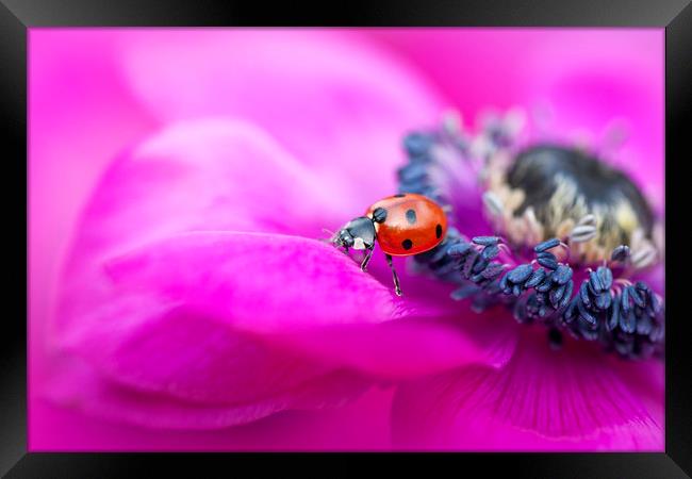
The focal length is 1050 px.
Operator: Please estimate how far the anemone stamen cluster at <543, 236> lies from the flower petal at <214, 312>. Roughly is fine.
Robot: 30 mm
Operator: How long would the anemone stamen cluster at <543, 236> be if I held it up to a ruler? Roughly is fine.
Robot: 26 mm
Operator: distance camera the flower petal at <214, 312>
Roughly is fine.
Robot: 74 mm
